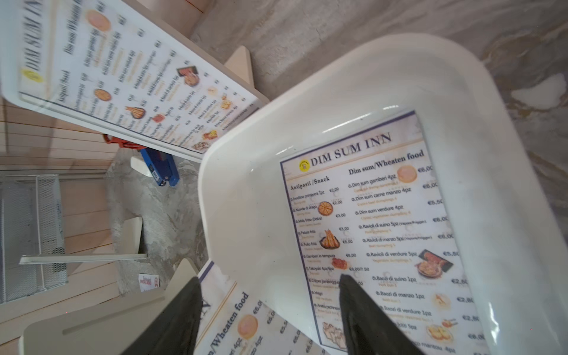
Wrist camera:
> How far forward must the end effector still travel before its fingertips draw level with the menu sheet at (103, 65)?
13.4 cm
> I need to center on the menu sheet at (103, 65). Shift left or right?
left
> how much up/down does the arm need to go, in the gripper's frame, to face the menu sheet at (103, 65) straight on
up by 9.0 cm
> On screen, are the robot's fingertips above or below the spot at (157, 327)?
above
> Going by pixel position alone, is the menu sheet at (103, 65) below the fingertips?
no
